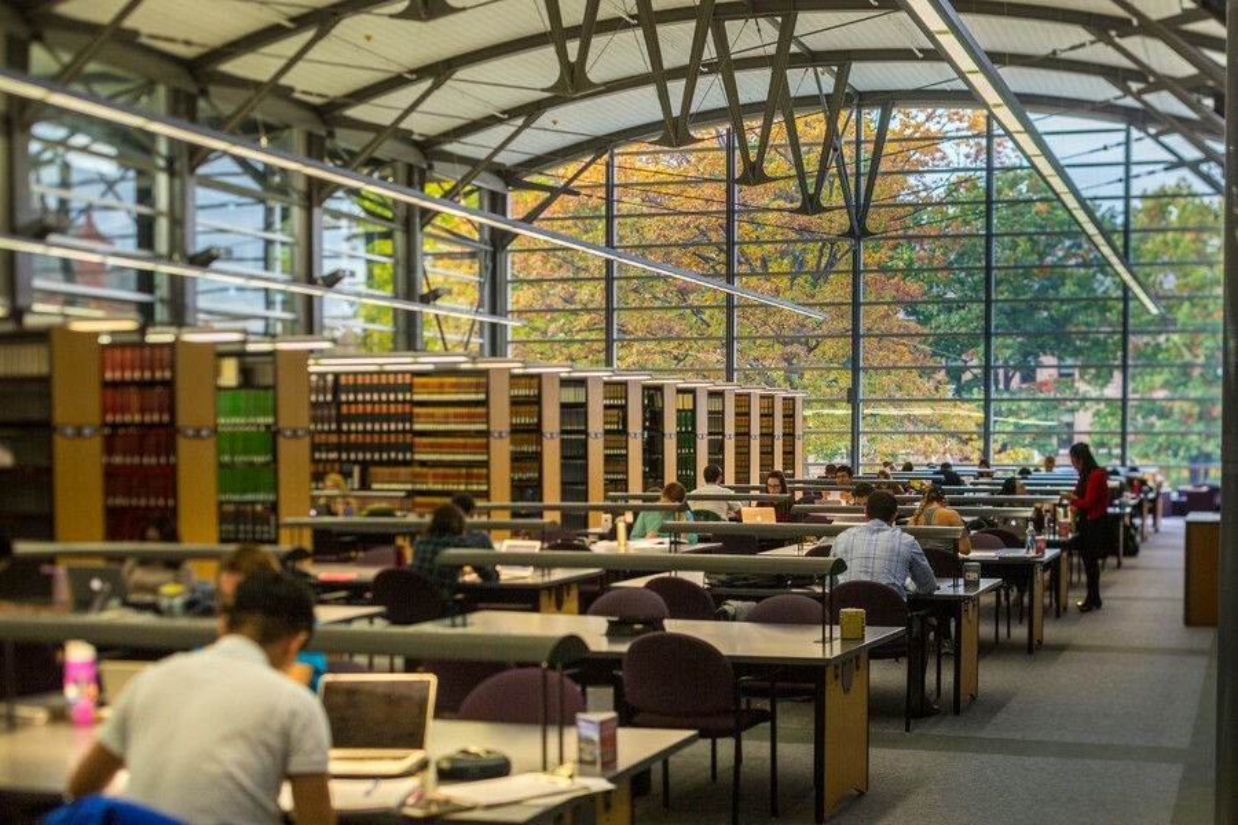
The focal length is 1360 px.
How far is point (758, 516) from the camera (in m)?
10.797
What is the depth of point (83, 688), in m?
3.367
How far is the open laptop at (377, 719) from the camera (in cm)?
361.9
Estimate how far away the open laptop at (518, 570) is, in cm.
904.3
